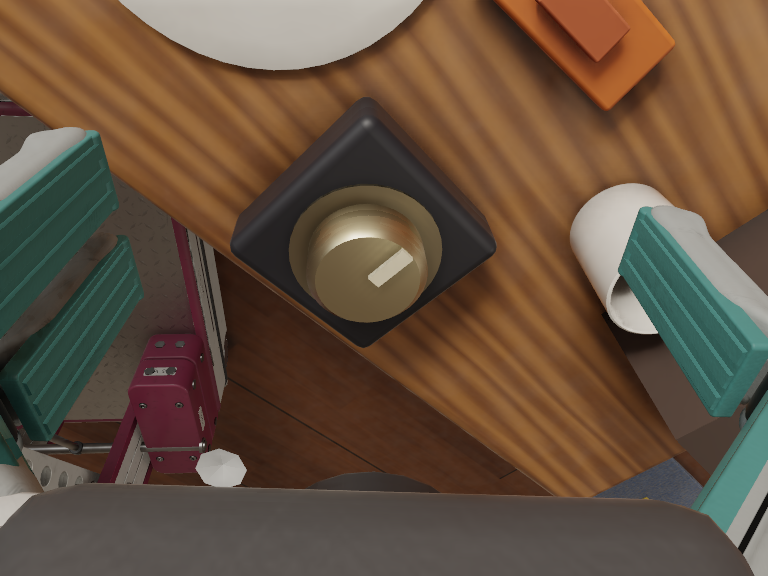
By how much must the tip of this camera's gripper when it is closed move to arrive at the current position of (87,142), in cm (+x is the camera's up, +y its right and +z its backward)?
(1.6, -6.0, 1.8)

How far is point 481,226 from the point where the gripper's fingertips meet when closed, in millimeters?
294

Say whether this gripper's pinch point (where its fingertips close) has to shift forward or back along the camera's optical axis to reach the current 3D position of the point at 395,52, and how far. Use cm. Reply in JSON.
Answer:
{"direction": "forward", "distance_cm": 24.9}

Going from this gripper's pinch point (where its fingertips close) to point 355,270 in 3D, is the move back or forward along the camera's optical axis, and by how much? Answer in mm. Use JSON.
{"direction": "forward", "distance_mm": 242}

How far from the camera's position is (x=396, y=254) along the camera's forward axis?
1.202 ft

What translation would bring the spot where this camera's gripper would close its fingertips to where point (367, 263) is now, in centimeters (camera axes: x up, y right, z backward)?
(0.2, -1.0, -24.0)

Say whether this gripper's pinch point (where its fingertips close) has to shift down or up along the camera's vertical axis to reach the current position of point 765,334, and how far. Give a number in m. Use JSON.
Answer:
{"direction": "down", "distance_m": 0.022}

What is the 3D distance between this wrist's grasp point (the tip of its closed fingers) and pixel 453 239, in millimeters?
284

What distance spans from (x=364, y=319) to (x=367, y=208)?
0.081 meters

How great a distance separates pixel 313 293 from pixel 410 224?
0.277 feet

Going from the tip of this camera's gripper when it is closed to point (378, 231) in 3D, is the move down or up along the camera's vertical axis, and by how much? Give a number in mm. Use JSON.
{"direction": "up", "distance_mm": 23}

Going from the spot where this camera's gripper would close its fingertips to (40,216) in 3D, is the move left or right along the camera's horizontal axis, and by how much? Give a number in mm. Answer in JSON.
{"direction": "left", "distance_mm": 61}

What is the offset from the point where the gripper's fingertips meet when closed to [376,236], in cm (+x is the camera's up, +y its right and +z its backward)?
(2.0, -0.4, -23.0)

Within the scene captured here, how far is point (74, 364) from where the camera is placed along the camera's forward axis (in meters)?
0.112

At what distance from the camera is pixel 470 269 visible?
429 millimetres

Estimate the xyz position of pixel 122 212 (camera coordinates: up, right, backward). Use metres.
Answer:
(0.142, -0.491, -1.034)

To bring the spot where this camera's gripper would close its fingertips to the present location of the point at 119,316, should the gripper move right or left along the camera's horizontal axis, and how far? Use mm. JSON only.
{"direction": "left", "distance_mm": 61}

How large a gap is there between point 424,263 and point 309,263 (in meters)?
0.080

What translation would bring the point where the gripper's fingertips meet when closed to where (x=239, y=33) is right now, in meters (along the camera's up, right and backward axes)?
(0.152, -0.093, -0.227)

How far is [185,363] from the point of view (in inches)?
45.04
